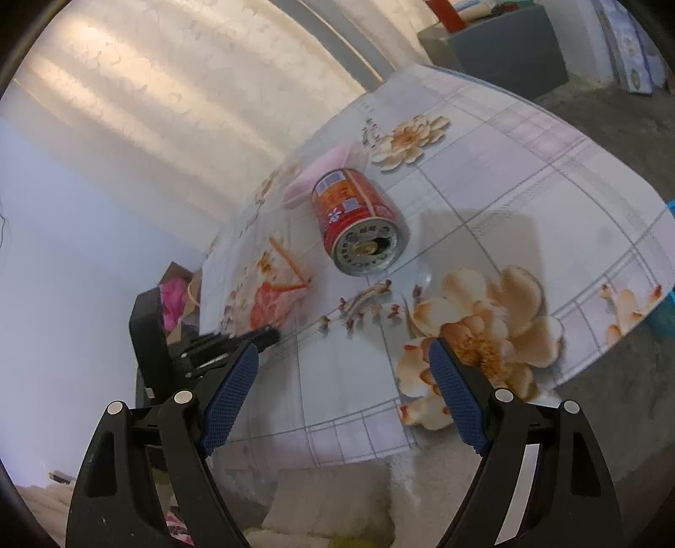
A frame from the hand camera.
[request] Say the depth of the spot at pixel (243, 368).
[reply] 96 mm
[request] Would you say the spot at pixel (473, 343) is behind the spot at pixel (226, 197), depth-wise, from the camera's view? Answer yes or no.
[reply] no
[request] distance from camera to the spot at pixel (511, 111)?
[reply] 194 mm
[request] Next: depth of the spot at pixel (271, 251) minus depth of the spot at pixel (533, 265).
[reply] 253 mm
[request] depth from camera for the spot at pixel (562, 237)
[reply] 133 mm
